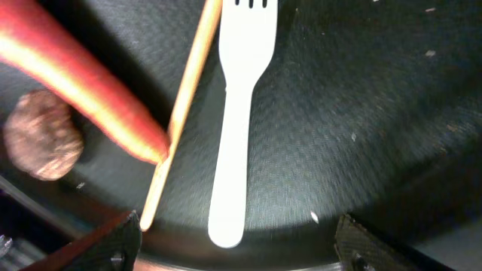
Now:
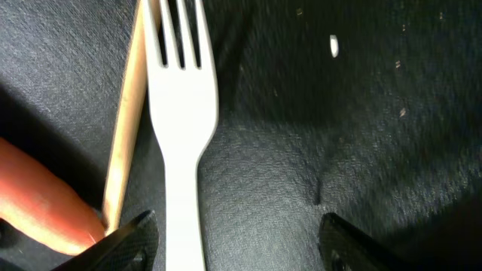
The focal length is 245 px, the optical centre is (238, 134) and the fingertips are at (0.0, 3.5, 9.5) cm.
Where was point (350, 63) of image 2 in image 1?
[389, 7]
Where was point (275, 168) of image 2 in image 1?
[315, 100]
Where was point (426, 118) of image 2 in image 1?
[451, 59]
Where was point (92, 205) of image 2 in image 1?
[160, 124]
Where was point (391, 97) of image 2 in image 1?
[422, 38]
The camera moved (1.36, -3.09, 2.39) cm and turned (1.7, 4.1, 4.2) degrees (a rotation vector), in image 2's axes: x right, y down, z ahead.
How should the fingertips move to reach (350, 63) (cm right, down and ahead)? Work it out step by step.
In image 1: (389, 7)
Lens distortion: small
Corrected for the turn = (389, 7) rotated by (-1.7, -4.1, -4.2) degrees = (355, 11)
Disparity in y = 11 - 63 = -52 px
Pixels from centre = 11 - 134 = -123 px
Depth = (focal length × move down - pixels from centre × move ahead) / disparity = (245 × (-3.09) - (-123) × 2.39) / (-52) = (-757.05 - (-293.97)) / (-52) = -463.08 / (-52) = 8.9 cm
Right of the camera = (x - centre x) × depth / focal length = (350 - 238) × 8.9 / 245 = 4.1 cm
Down from the camera = (y - centre y) × depth / focal length = (63 - 134) × 8.9 / 245 = -2.6 cm
From the fingertips = (right, down, depth) - fingertips = (4.1, -2.6, 8.9) - (0.0, 3.5, 9.5) = (4.1, -6.1, -0.6) cm
Between the fingers? no
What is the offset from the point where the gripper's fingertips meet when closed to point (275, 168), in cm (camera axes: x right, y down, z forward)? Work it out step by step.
In image 1: (315, 100)
Lens distortion: small
Corrected for the turn = (315, 100) rotated by (-1.7, -4.1, -4.2) degrees = (294, 103)
Disparity in y = 103 - 168 = -65 px
Pixels from centre = 103 - 134 = -31 px
Depth = (focal length × move down - pixels from centre × move ahead) / disparity = (245 × (-3.09) - (-31) × 2.39) / (-65) = (-757.05 - (-74.09)) / (-65) = -682.96 / (-65) = 10.5 cm
Right of the camera = (x - centre x) × depth / focal length = (275 - 238) × 10.5 / 245 = 1.6 cm
Down from the camera = (y - centre y) × depth / focal length = (168 - 134) × 10.5 / 245 = 1.5 cm
From the fingertips = (right, down, depth) - fingertips = (1.6, 1.5, 10.5) - (0.0, 3.5, 9.5) = (1.6, -2.0, 1.0) cm
Between the fingers? no
